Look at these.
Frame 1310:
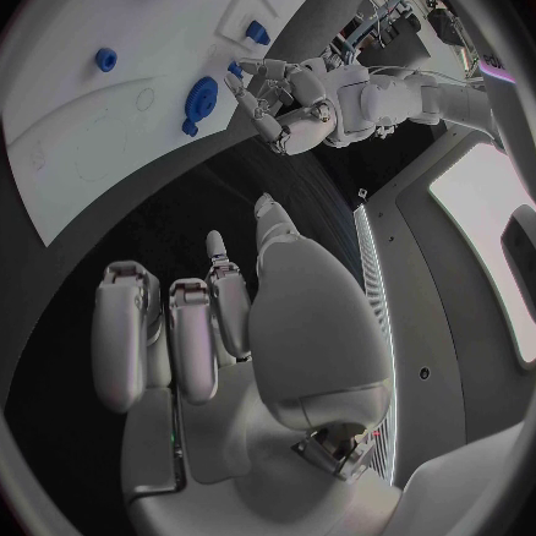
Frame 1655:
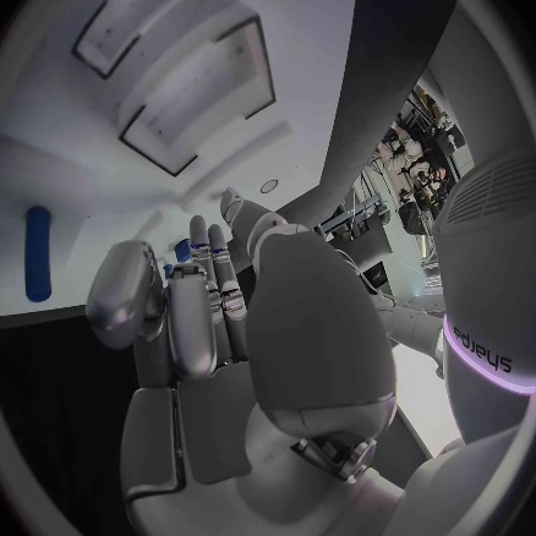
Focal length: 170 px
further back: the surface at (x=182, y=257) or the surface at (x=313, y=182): The surface at (x=313, y=182)
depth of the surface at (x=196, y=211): 0.5 ft
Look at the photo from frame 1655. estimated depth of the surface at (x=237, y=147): 0.4 ft
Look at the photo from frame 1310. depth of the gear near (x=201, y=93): 0.6 ft
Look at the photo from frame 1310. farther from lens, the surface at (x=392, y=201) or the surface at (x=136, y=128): The surface at (x=392, y=201)
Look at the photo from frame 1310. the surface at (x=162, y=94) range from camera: 0.4 ft
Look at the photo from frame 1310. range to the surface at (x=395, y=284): 5.4 ft
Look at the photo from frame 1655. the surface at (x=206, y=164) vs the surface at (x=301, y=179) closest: The surface at (x=206, y=164)
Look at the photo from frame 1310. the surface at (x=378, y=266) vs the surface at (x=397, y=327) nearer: The surface at (x=397, y=327)
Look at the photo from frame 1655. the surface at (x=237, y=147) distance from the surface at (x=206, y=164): 0.1 ft
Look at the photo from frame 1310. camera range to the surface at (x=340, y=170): 8.3 ft
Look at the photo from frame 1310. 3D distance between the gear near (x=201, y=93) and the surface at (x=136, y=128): 0.3 ft
